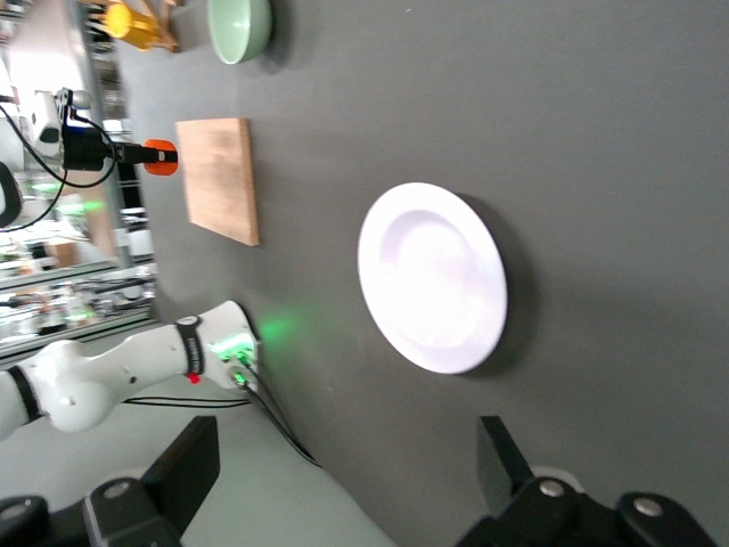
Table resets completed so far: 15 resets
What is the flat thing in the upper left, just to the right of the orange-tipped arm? It is a wooden board.
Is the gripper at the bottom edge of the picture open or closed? It's open.
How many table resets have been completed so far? 15 resets
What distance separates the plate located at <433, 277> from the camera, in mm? ~509 millimetres
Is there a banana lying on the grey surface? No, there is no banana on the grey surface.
